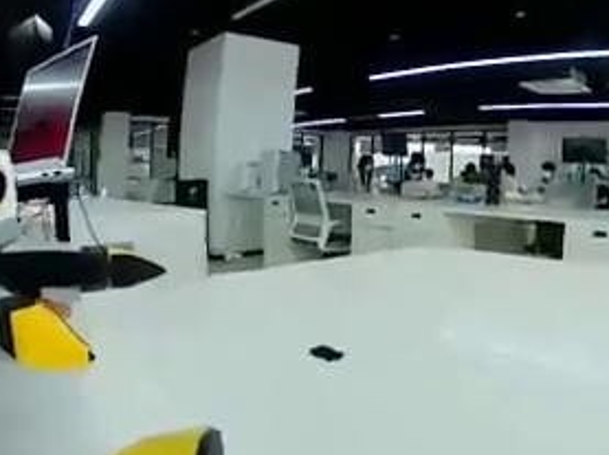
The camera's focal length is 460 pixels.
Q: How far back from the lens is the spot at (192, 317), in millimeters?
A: 575
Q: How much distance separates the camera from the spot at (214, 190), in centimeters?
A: 503.8
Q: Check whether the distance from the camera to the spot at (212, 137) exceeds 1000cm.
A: no
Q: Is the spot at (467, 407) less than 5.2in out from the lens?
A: no
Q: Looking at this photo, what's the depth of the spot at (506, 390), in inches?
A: 13.2
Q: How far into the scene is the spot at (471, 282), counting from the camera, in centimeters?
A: 75.2
